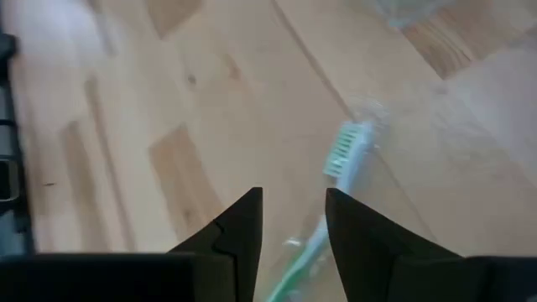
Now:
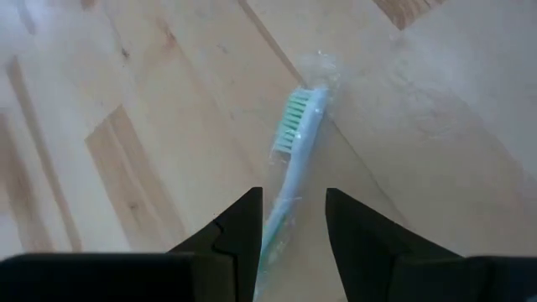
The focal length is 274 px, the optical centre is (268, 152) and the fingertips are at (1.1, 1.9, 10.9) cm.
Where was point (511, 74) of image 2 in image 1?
out of view
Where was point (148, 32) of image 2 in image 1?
[214, 63]
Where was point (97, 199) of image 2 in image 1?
[154, 204]
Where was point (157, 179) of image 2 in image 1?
[211, 191]
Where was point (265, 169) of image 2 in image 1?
[315, 190]
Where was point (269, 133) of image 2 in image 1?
[320, 160]
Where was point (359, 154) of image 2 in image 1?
[400, 184]
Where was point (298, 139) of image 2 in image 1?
[346, 166]
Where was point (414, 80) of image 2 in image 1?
[454, 122]
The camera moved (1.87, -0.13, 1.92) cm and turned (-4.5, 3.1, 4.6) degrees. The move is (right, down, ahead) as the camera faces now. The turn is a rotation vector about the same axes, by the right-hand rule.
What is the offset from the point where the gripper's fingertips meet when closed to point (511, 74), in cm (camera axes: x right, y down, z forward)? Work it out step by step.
Same point in image 1: out of view, so can't triangulate
Estimated depth: about 9.8 cm
Right of the camera = (x - centre x) * depth / focal length = (511 - 268) * 9.8 / 274 = 8.7 cm
Down from the camera = (y - centre y) * depth / focal length = (74 - 152) * 9.8 / 274 = -2.8 cm
From the fingertips = (right, down, depth) - fingertips = (8.7, -2.8, 9.8) - (1.1, 1.9, 10.9) = (7.6, -4.7, -1.1) cm
Would the fingertips close on that exact spot? no
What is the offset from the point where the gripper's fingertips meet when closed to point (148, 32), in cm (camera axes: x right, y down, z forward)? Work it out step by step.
Same point in image 1: (214, 63)
Lens distortion: small
With the camera's turn undone = (214, 63) rotated by (4.5, -3.1, -4.6) degrees = (188, 43)
Shift in x = 188 - 148 = 40 px
Pixels from centre = 188 - 268 = -80 px
Depth = (focal length * move right - pixels from centre * move ahead) / shift = (274 * 1.87 - (-80) * 1.92) / 40 = (512.38 - (-153.6)) / 40 = 665.98 / 40 = 16.6 cm
Right of the camera = (x - centre x) * depth / focal length = (148 - 268) * 16.6 / 274 = -7.3 cm
Down from the camera = (y - centre y) * depth / focal length = (32 - 152) * 16.6 / 274 = -7.3 cm
From the fingertips = (right, down, depth) - fingertips = (-7.3, -7.3, 16.6) - (1.1, 1.9, 10.9) = (-8.4, -9.2, 5.7) cm
Would the fingertips close on that exact spot? no
